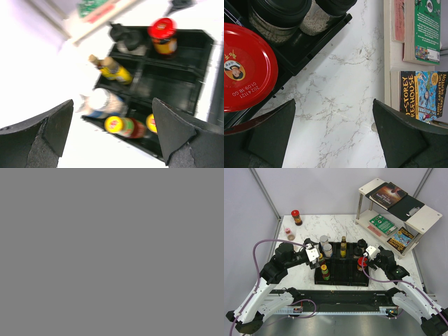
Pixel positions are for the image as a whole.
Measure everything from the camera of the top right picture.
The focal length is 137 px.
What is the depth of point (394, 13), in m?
0.294
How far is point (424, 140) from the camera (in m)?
0.063
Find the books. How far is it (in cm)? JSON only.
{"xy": [425, 28], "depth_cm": 31.5}
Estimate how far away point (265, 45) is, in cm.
11.1
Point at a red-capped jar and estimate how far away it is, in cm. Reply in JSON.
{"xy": [245, 66], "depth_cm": 10.3}
